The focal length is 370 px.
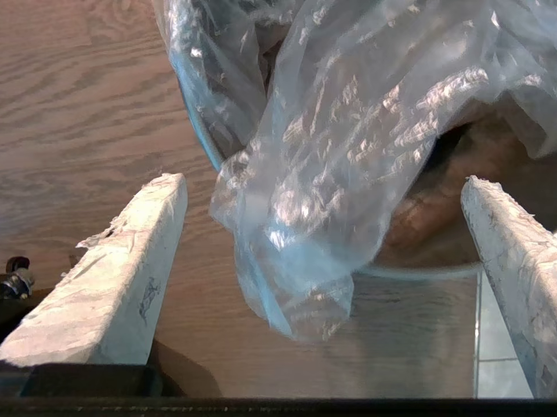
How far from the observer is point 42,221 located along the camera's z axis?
0.518 m

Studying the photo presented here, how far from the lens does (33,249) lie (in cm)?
53.4

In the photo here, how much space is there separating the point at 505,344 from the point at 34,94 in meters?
0.691

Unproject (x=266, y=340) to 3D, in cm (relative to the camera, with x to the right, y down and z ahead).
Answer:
(-1.6, 18.9, 53.3)

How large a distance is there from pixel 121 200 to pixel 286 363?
0.322 meters

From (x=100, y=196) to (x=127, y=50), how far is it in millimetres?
185

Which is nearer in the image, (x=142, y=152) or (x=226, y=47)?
(x=226, y=47)

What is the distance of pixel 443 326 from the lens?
1.634 feet

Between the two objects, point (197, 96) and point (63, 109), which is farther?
point (63, 109)

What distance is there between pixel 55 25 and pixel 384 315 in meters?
0.541

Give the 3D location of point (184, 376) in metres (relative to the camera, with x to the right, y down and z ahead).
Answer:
(-0.140, 0.254, 0.567)

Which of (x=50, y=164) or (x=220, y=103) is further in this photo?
(x=50, y=164)

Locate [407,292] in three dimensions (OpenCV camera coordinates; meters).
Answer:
(0.171, 0.111, 0.487)

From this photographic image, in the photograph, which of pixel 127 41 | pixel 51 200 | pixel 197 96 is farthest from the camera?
pixel 51 200

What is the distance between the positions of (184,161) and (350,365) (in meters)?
0.363

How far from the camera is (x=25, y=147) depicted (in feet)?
1.602

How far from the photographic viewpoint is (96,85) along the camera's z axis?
45.6cm

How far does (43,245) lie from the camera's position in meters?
0.530

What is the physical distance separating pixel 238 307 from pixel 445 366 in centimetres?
30.5

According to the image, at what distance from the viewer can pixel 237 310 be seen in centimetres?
52.4

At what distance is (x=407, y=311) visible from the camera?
49.7 cm

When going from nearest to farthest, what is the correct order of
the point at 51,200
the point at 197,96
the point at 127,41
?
1. the point at 197,96
2. the point at 127,41
3. the point at 51,200

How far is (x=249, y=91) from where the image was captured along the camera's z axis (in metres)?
0.137
